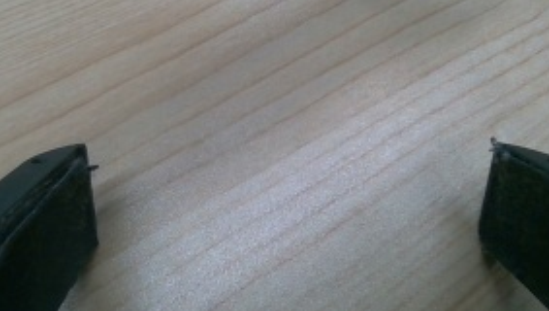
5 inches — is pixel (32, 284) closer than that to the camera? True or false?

true

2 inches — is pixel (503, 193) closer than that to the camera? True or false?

false

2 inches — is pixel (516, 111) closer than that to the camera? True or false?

false

